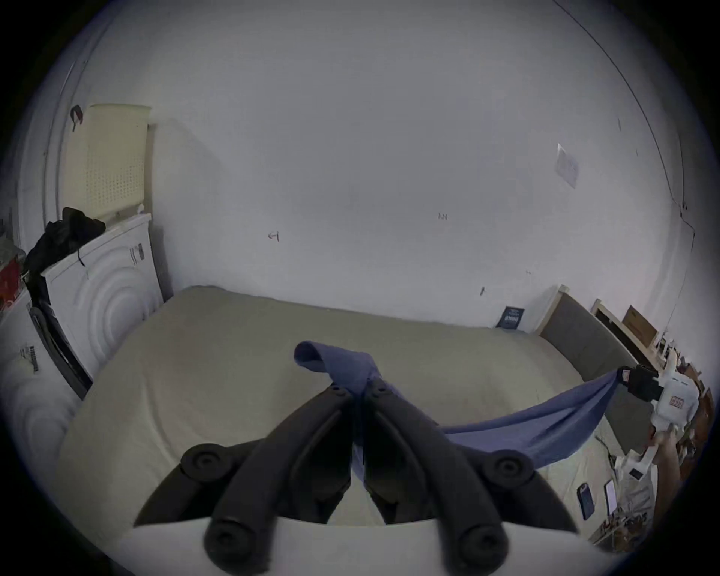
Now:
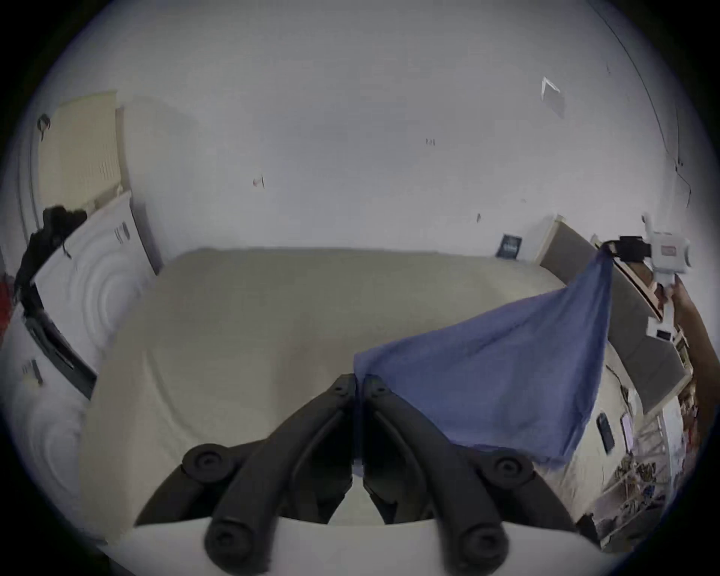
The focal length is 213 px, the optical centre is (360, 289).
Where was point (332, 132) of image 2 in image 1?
[350, 198]
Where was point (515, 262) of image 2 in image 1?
[515, 333]
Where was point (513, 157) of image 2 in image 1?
[521, 231]
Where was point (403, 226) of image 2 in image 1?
[408, 295]
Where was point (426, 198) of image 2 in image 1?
[432, 270]
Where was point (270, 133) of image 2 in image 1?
[291, 190]
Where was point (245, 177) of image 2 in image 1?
[262, 228]
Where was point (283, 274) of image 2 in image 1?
[286, 331]
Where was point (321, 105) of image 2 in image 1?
[343, 170]
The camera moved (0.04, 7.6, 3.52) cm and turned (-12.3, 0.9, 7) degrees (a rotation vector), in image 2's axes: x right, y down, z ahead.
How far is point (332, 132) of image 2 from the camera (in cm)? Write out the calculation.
In image 1: (350, 198)
Lens distortion: too large to triangulate
Depth ≈ 61.1 cm
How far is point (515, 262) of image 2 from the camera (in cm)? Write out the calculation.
In image 1: (515, 333)
Lens distortion: too large to triangulate
Depth ≈ 99.0 cm
